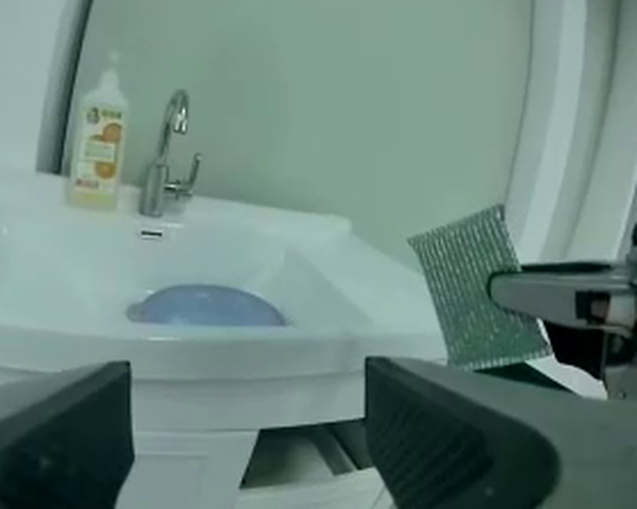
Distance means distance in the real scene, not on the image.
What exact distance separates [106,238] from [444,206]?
108.3 cm

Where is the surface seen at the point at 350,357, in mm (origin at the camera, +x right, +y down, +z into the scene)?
(38, 118, 405)

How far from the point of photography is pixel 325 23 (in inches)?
32.05

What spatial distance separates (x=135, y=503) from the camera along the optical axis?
0.377 meters

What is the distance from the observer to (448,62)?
3.438 ft

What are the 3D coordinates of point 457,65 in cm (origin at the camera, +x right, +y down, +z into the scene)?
(50.6, -62.9, 106.9)

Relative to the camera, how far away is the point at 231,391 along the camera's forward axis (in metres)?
0.358

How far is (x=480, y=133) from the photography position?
121.3 cm

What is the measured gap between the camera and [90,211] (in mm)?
545

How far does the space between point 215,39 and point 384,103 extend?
0.531 m

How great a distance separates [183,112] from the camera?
0.485 m

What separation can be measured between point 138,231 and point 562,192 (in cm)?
156.5

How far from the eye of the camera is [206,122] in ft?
2.510

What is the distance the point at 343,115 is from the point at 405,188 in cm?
33.2

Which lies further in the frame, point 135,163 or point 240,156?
point 240,156

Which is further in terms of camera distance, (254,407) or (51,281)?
(51,281)

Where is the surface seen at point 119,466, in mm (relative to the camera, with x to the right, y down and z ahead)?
(-48, 57, 75)

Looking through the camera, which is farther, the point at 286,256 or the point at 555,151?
the point at 555,151

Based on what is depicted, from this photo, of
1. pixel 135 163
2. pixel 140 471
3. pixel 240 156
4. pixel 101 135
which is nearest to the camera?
pixel 140 471

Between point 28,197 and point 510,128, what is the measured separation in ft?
5.230

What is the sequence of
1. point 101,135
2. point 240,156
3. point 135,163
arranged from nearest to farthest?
point 101,135, point 135,163, point 240,156

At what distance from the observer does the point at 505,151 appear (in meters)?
1.310

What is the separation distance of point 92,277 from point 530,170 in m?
1.472
